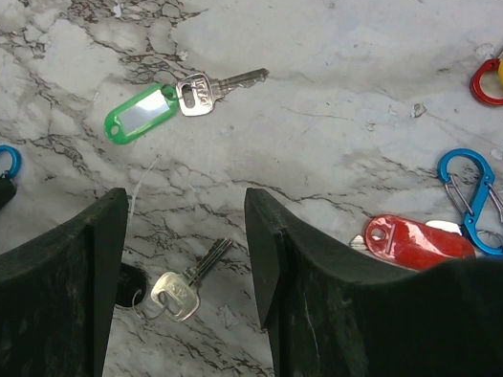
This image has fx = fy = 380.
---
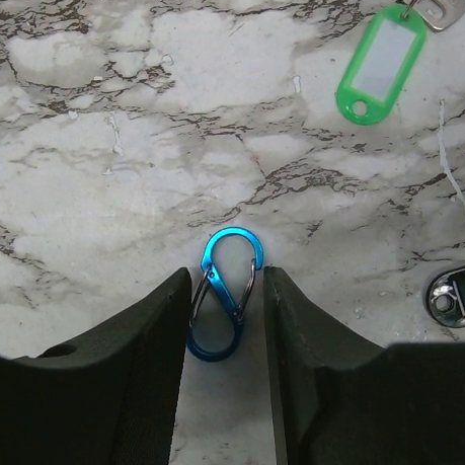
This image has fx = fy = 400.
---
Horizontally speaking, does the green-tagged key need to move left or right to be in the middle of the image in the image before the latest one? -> right
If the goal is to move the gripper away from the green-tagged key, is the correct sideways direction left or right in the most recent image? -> left
